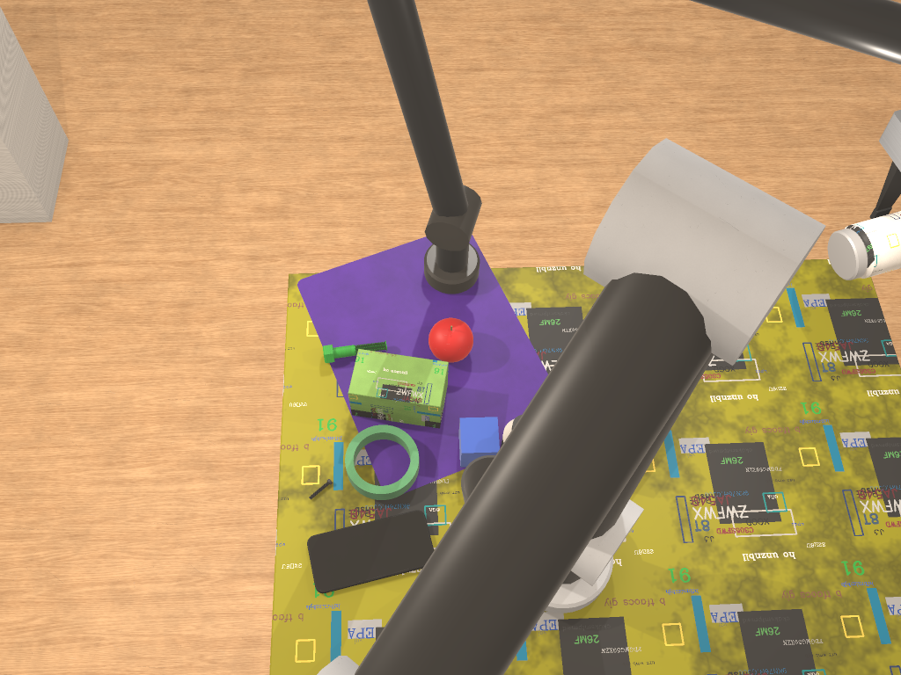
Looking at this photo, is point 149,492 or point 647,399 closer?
point 647,399

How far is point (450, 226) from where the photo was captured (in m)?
1.226

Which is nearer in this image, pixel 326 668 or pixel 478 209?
pixel 326 668

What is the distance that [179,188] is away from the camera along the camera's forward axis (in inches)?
100.69

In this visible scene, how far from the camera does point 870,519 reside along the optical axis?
3.964ft

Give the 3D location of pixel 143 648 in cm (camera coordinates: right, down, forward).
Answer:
(-65.8, 66.8, 195.2)

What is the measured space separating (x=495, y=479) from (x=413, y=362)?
26.58 inches

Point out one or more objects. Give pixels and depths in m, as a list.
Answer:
- jar (867, 248): 1.037 m
- block (478, 439): 1.198 m

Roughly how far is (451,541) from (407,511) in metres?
0.649

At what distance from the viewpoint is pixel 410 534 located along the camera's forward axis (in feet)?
3.862

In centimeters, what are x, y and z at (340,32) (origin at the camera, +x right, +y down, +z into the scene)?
(-34.6, -96.6, 287.3)

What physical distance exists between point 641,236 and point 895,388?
932 mm

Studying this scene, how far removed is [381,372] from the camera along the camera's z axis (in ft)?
4.002

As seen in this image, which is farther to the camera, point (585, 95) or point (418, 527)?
point (585, 95)

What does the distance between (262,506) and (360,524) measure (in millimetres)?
992

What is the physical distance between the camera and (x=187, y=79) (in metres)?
2.760

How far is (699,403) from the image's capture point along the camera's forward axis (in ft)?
4.220

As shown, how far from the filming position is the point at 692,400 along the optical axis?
4.229ft
